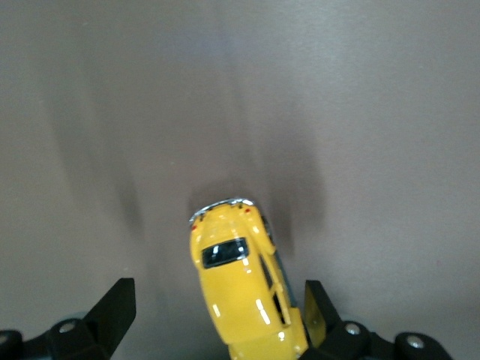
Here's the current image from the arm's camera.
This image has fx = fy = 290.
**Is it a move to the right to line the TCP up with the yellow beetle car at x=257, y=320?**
Yes.

